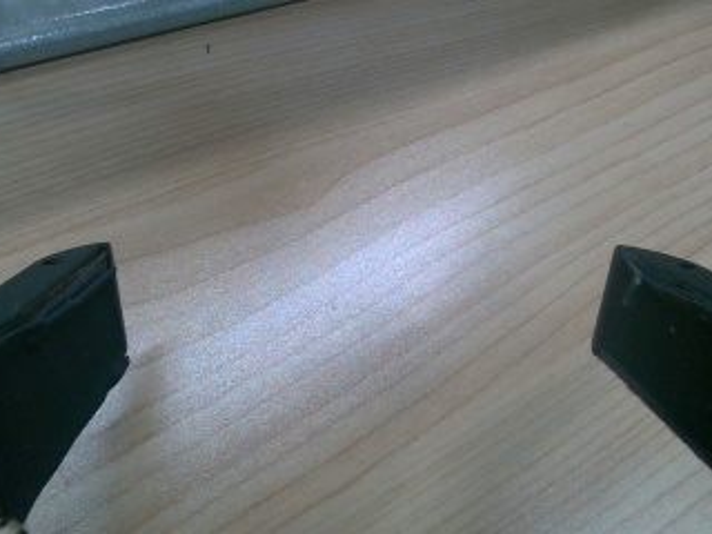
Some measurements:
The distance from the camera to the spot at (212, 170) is 138 millimetres.
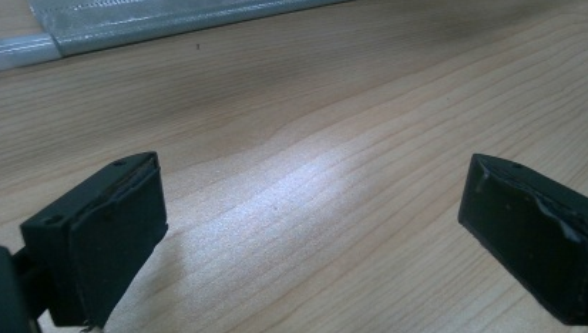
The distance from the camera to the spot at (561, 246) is 62 millimetres.
